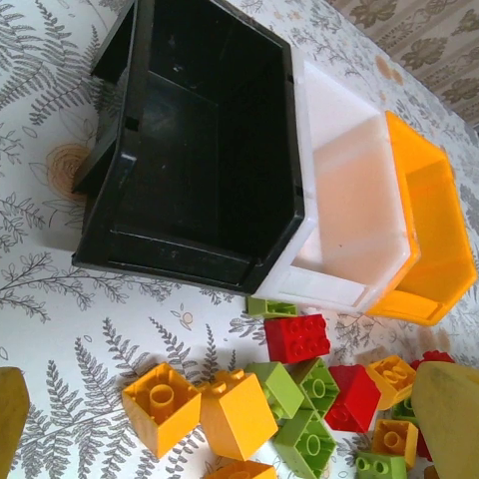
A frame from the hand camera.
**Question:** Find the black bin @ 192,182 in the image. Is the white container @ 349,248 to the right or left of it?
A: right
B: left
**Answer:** A: right

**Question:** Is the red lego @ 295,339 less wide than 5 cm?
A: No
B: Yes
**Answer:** B: Yes

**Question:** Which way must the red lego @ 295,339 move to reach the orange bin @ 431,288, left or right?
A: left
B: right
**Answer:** B: right

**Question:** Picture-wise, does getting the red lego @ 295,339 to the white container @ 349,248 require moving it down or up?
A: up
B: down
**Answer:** A: up

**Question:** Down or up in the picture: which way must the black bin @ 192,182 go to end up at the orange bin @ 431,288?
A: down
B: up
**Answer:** A: down

